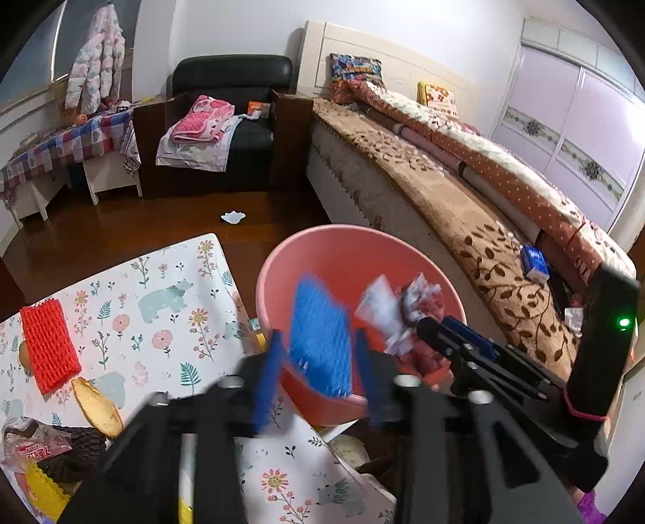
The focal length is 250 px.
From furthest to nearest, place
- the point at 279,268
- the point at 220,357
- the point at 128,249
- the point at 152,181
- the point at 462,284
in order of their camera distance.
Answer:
the point at 152,181
the point at 128,249
the point at 462,284
the point at 279,268
the point at 220,357

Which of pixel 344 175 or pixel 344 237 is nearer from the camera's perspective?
pixel 344 237

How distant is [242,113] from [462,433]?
1.60 meters

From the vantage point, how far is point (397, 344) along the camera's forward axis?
0.18 meters

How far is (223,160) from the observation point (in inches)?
41.27

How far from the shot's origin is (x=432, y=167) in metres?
0.65

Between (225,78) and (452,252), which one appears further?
(225,78)

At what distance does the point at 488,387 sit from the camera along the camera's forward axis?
0.09 meters

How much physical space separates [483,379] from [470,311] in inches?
14.77

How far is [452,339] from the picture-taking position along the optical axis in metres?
0.15

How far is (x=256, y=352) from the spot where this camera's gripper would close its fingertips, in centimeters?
10.3

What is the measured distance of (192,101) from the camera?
108.9 cm

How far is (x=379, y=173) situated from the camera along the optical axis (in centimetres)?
66.7

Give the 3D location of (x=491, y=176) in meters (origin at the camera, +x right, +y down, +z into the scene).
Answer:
(0.470, -0.266, 0.525)

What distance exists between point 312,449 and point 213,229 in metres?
1.06

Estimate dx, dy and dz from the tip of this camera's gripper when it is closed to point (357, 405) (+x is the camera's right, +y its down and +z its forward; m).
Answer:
(0.028, 0.063, 0.033)

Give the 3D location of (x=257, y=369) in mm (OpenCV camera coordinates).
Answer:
(-24, 36, 87)

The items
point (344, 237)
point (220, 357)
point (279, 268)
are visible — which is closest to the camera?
point (220, 357)

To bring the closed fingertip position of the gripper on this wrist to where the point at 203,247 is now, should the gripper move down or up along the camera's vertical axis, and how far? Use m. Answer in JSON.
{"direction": "up", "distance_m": 0.067}

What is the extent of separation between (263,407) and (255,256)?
3.086ft

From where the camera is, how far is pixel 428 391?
7.2 cm

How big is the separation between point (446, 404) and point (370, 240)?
0.27 meters

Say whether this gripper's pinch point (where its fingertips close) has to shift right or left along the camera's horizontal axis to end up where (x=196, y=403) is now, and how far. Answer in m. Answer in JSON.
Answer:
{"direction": "left", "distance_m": 0.043}

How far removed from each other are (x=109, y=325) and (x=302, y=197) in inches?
48.52

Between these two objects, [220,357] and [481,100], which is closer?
[220,357]

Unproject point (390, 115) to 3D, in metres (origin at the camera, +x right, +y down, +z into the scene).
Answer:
(0.325, -0.730, 0.948)

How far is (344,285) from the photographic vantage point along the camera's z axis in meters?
0.35
